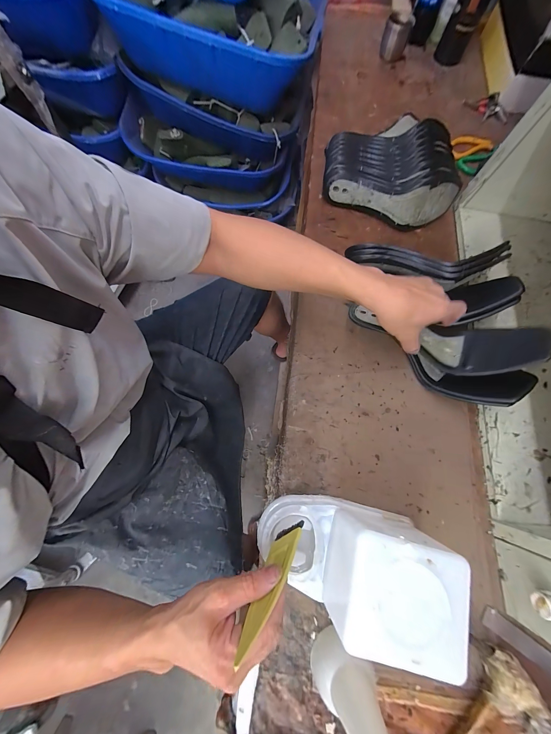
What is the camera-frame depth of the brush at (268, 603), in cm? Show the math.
Edge pixels: (290, 528), (239, 668)
Real size across the line of sight ≈ 14.8 cm
Size in the image = √((290 - 239)² + (668 - 528)²) = 149 px
Focal length ≈ 250 px
Distance = focal length · real size / size in the image = 250 · 14.8 / 149 = 24.8 cm
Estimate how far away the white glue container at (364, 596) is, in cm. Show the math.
Edge pixels: (257, 548), (469, 609)
Real size across the line of sight ≈ 24.7 cm
Size in the image = √((469 - 257)² + (609 - 548)²) = 221 px
Distance = focal length · real size / size in the image = 250 · 24.7 / 221 = 27.9 cm
